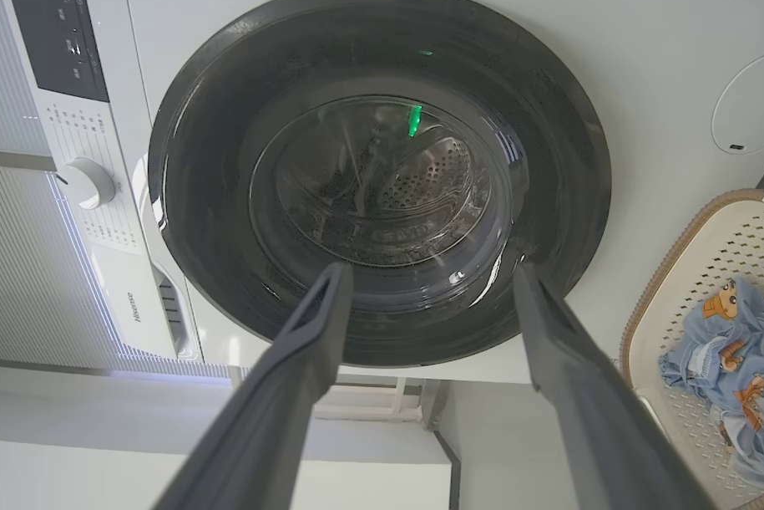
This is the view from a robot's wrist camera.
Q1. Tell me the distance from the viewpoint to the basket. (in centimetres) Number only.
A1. 40.1

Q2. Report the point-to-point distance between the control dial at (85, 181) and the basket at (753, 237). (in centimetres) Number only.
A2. 67.5

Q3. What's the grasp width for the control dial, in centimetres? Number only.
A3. 4.8

